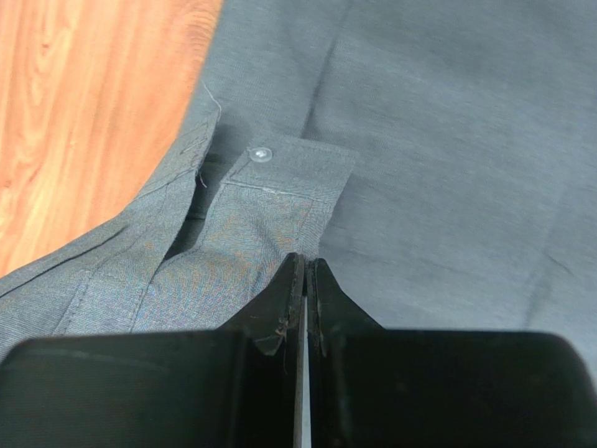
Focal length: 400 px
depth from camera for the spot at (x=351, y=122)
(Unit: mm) 258 mm
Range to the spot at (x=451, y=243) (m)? 0.276 m
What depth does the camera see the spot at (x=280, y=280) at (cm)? 11.8 cm
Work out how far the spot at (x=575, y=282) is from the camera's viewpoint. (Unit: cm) 28.8 cm
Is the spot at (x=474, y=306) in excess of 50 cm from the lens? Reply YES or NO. NO
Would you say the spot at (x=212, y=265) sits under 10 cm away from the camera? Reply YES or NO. NO
